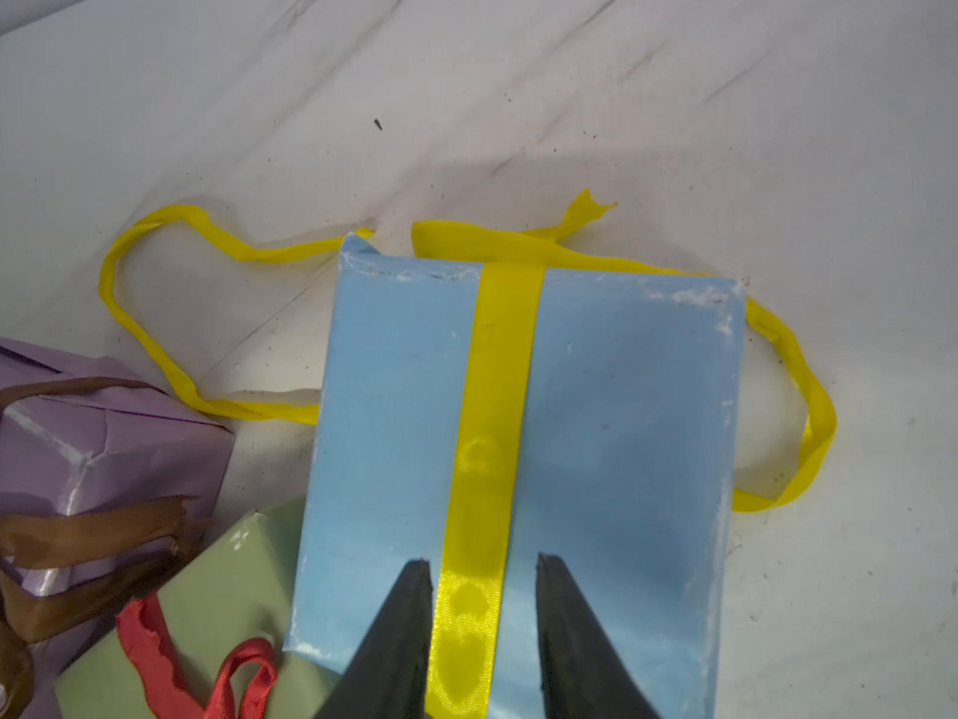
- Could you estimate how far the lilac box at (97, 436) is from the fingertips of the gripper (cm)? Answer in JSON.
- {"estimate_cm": 19.0}
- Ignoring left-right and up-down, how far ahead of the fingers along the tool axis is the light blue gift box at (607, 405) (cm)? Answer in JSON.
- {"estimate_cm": 3.2}
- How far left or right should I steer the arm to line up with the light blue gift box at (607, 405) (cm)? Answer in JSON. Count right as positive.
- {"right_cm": 3.5}
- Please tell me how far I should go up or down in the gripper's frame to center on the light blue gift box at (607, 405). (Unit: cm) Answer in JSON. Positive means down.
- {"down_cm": -2.5}
